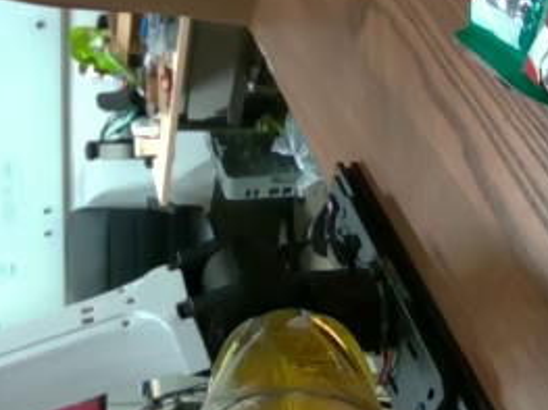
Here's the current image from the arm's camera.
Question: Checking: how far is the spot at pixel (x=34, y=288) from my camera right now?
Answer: 126.5 in

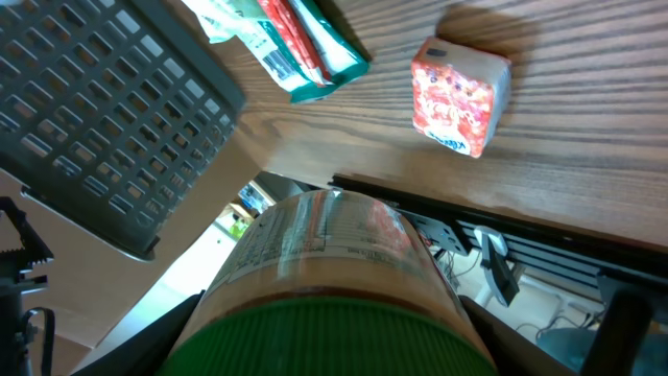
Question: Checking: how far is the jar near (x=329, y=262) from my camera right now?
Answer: 2.8 in

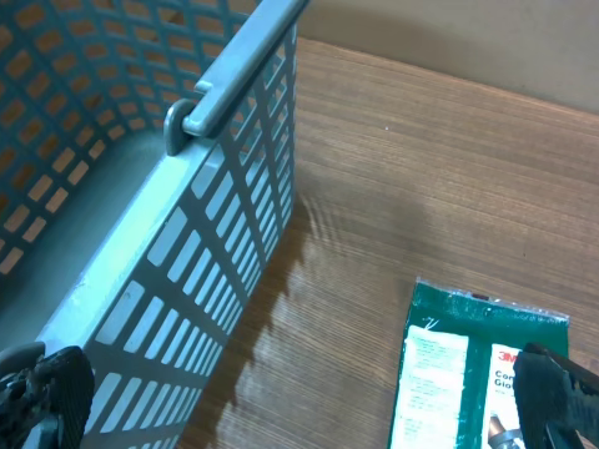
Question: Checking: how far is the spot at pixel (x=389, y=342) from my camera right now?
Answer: 14.7 in

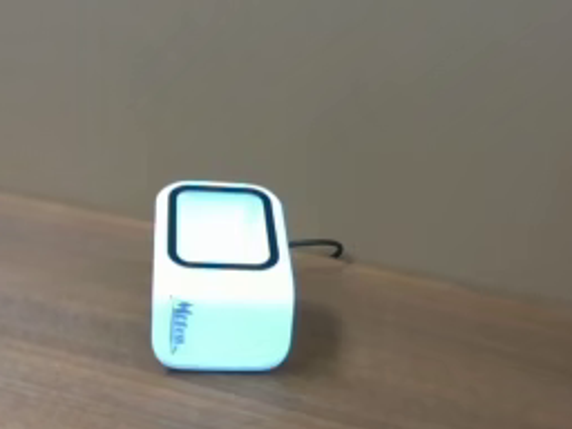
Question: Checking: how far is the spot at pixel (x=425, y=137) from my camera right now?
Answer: 23.5 in

